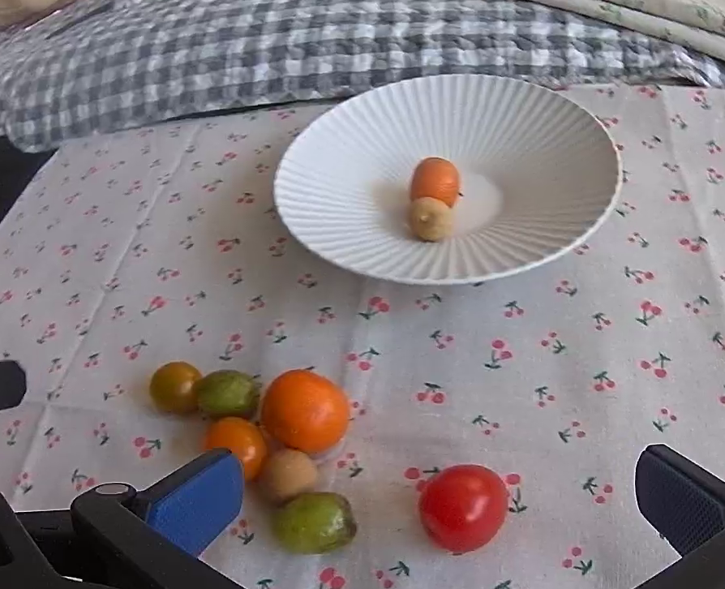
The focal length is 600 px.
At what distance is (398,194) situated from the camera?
402 millimetres

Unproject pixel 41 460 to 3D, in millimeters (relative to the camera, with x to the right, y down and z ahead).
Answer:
(-198, 98, 323)

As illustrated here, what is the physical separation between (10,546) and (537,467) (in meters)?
0.236

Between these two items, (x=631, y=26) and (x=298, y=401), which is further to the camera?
(x=631, y=26)

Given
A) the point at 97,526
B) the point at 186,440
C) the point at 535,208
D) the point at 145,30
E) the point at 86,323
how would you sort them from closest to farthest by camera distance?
the point at 97,526 < the point at 186,440 < the point at 535,208 < the point at 86,323 < the point at 145,30

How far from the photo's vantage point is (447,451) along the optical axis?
27.8cm

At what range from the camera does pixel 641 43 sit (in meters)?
0.446

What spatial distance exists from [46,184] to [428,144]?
1.263 ft

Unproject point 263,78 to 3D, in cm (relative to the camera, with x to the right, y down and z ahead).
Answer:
(-9.4, -19.7, 52.6)

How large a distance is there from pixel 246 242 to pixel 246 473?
0.187 metres

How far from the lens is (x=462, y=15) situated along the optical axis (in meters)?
0.495

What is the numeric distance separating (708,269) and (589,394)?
119mm

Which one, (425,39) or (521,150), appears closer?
(521,150)

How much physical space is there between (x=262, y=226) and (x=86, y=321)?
143mm

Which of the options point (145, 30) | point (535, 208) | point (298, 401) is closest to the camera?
point (298, 401)

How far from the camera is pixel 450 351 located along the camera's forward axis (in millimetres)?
318

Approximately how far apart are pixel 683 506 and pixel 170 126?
56.2 centimetres

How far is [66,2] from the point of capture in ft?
2.964

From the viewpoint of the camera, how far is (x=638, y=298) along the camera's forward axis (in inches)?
12.42

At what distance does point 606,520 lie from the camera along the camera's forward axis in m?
0.236

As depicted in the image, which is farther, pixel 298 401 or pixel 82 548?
pixel 298 401

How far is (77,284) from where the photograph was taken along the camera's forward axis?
0.425m

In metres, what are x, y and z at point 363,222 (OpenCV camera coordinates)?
(0.000, -0.044, 0.374)
